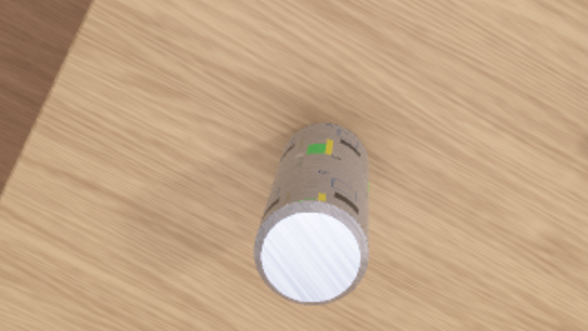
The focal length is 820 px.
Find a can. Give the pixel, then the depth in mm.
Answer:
[317,217], 367 mm

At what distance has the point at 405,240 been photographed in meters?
0.51

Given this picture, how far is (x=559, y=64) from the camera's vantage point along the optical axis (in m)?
0.47

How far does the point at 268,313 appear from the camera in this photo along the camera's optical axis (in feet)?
1.76

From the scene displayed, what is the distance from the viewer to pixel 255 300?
536mm

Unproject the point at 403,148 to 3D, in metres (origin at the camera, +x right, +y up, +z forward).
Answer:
(0.066, 0.011, 0.493)

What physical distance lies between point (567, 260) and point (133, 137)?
11.03 inches

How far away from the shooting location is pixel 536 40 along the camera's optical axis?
18.30 inches

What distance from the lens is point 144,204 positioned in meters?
0.52

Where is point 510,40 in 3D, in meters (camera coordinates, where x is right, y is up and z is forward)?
(0.126, 0.072, 0.466)

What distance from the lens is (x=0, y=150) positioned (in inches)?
52.61

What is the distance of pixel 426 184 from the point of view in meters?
0.50
